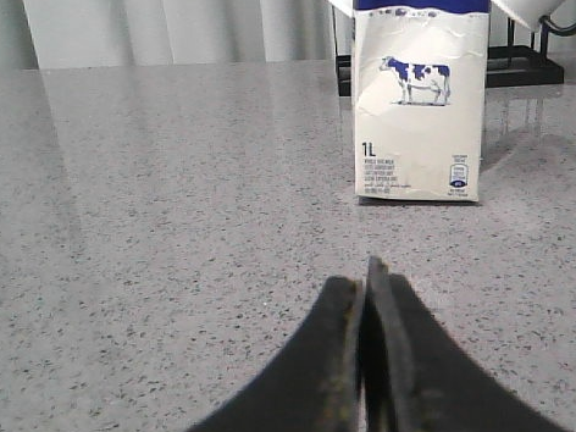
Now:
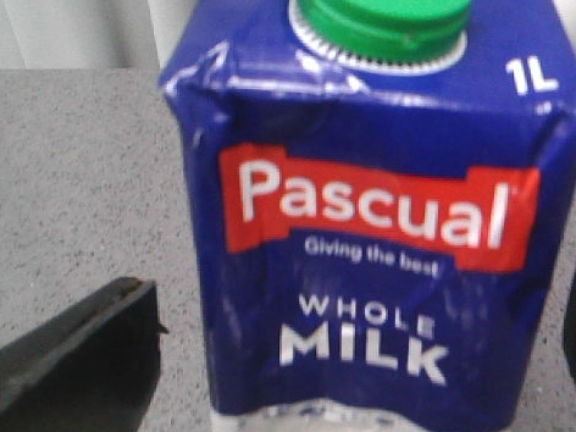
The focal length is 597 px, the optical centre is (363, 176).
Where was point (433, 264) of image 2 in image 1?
out of view
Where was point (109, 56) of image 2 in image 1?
[228, 56]
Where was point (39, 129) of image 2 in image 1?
[192, 84]
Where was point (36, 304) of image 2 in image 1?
[214, 136]
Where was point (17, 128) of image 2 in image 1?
[177, 85]
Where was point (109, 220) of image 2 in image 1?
[249, 111]
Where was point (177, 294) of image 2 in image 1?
[300, 131]
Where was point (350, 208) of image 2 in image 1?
out of view
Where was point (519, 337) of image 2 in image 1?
out of view
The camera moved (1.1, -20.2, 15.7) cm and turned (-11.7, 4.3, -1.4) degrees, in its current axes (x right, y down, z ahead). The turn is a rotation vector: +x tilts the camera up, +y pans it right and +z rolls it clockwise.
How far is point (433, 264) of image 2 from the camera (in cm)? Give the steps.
Same point in image 1: out of view, so can't triangulate
Depth by eye ≈ 11.0 cm
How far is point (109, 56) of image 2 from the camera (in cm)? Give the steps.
Same point in image 1: (228, 56)
Lens distortion: small
With the camera's turn undone = (228, 56) rotated by (11.7, -4.3, 1.4) degrees = (174, -87)
Disparity in y = -87 - 56 = -143 px
Pixels from centre = -87 - 176 = -263 px
Depth = (focal length * move down - pixels from centre * move ahead) / disparity = (597 * (-20.2) - (-263) * 15.7) / (-143) = (-12059.4 - (-4129.1)) / (-143) = -7930.3 / (-143) = 55.5 cm
